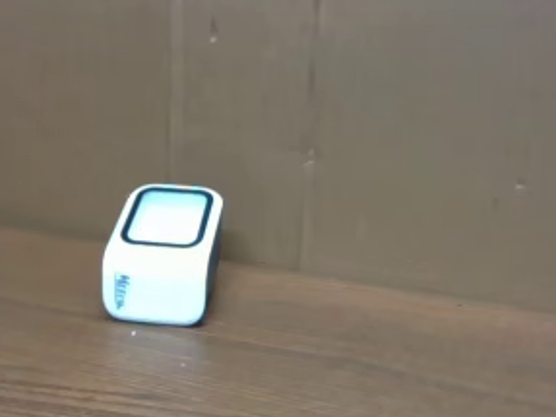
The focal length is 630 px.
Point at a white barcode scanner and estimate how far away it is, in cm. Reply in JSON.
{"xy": [161, 256], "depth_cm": 51.7}
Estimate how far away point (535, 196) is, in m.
0.543
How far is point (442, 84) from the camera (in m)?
0.536
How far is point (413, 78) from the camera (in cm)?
54.2
